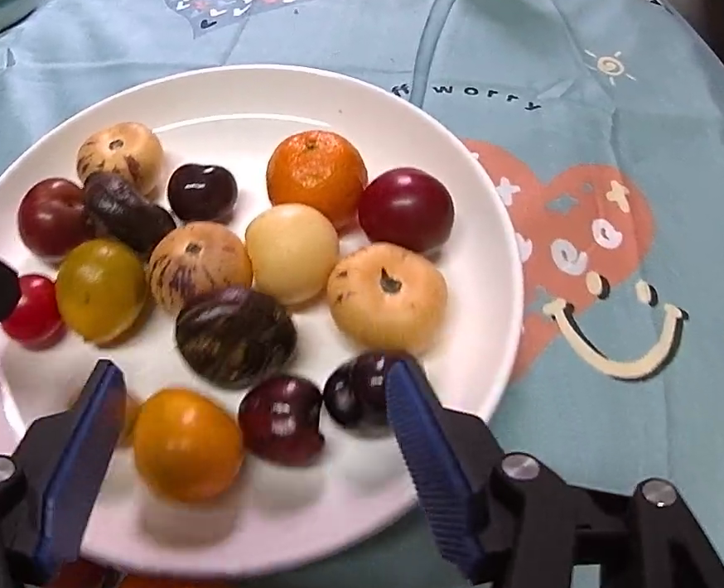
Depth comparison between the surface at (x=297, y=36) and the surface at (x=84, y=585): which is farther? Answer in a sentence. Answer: I think the surface at (x=297, y=36).
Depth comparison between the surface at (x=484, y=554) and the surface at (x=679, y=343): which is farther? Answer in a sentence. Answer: I think the surface at (x=679, y=343).
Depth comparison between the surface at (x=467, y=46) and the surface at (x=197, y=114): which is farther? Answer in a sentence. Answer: I think the surface at (x=467, y=46).
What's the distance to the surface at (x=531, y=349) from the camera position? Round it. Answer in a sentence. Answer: It's 0.21 metres away.
